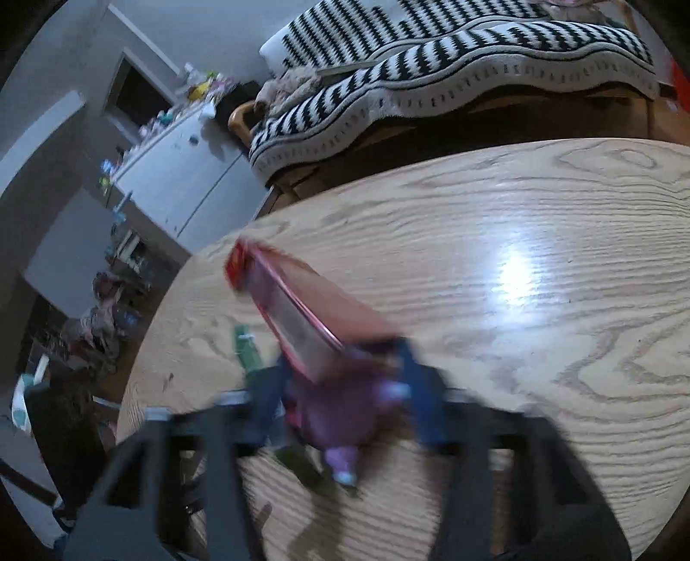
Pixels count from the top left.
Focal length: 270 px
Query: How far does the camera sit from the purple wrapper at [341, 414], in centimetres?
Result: Around 10.8 cm
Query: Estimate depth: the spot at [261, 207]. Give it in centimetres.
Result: Around 158.8 cm
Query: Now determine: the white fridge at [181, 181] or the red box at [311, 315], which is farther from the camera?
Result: The white fridge
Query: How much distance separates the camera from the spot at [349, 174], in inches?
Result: Around 35.7 in
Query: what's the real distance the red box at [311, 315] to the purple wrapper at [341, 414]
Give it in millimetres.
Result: Around 49 mm
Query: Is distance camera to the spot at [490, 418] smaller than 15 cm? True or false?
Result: True
